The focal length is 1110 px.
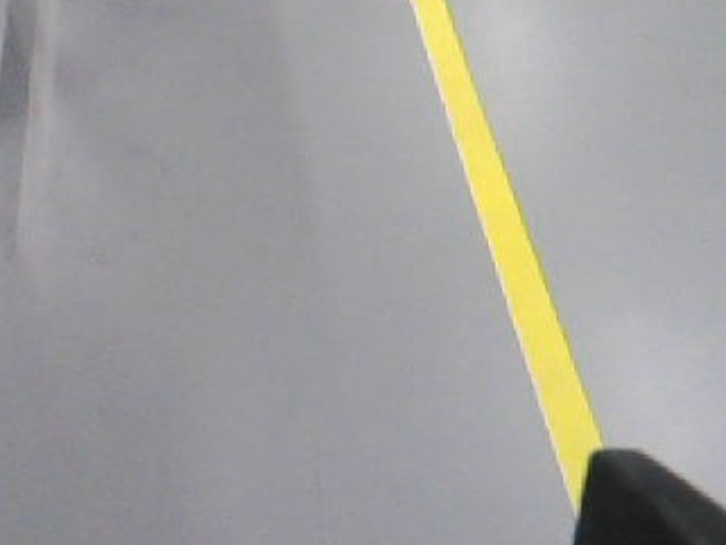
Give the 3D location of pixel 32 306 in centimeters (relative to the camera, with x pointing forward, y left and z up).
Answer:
(149.0, 44.9, -4.7)

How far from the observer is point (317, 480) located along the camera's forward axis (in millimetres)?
1284

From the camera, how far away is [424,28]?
6.140 feet

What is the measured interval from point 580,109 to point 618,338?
439 millimetres

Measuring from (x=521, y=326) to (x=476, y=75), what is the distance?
515 mm

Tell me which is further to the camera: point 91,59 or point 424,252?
point 91,59

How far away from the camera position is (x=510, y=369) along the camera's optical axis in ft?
4.53

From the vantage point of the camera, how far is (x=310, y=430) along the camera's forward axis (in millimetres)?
1332

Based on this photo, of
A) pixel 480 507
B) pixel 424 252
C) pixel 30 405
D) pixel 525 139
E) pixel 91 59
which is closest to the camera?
pixel 480 507

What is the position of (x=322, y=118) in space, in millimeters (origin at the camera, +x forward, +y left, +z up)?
(1727, 63, 238)

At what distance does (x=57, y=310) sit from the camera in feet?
4.86

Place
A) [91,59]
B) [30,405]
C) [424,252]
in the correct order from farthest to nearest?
[91,59]
[424,252]
[30,405]

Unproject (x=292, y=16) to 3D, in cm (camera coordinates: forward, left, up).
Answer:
(191.8, 12.1, 44.1)

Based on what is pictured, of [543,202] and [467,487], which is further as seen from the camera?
[543,202]

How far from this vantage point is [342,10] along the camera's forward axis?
192.5 centimetres

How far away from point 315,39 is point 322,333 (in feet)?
2.11

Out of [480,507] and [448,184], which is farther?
[448,184]

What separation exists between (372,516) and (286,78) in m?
0.81

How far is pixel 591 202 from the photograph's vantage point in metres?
1.57

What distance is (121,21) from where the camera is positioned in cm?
194.1

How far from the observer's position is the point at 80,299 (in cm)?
149.5

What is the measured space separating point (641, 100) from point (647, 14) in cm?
22.5

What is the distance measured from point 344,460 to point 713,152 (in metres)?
0.71
